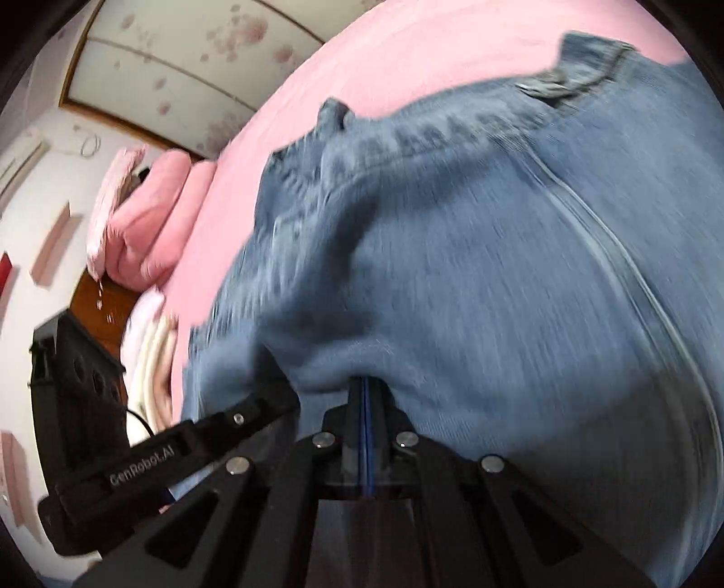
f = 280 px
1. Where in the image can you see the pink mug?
no pink mug visible
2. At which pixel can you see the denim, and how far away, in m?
(452, 253), 0.106 m
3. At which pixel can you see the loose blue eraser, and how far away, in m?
not in view
